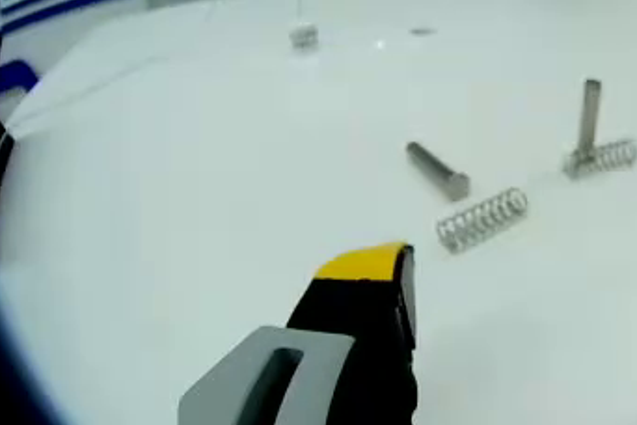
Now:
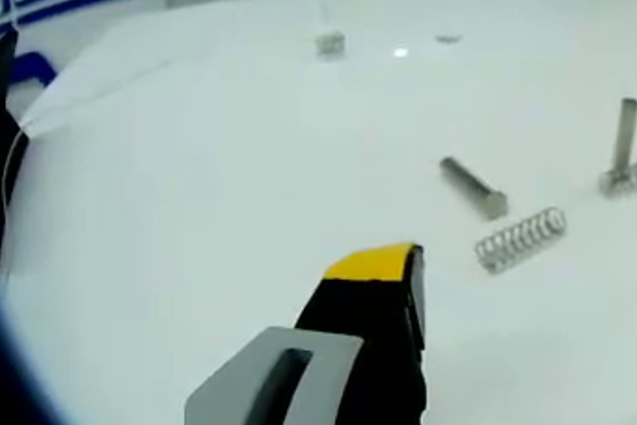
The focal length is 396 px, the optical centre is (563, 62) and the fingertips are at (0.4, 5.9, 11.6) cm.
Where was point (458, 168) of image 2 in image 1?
[422, 152]
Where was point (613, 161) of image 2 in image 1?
[578, 142]
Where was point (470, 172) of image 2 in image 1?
[434, 155]
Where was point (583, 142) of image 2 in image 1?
[548, 127]
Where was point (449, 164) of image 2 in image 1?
[415, 149]
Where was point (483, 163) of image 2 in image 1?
[447, 147]
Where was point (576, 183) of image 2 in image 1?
[540, 165]
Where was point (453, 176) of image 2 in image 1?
[418, 159]
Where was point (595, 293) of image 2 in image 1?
[557, 273]
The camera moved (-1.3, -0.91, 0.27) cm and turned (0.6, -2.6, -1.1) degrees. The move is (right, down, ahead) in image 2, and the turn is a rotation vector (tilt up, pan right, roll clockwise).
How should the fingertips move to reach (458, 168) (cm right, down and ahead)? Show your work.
Match in image 1: (422, 152)
Lens distortion: too large to triangulate
Depth ≈ 23.7 cm
Right of the camera ≈ -6.7 cm
Down from the camera ≈ 6.7 cm
From the fingertips = (right, down, depth) − fingertips = (-6.7, 6.7, 23.7) − (0.4, 5.9, 11.6) = (-7.1, 0.8, 12.1) cm
Between the fingers? no
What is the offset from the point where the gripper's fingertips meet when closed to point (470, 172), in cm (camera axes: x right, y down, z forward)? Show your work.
Match in image 1: (434, 155)
Lens distortion: too large to triangulate
Depth ≈ 23.4 cm
Right of the camera ≈ -5.8 cm
Down from the camera ≈ 6.8 cm
From the fingertips = (right, down, depth) − fingertips = (-5.8, 6.8, 23.4) − (0.4, 5.9, 11.6) = (-6.2, 0.9, 11.8) cm
Between the fingers? no
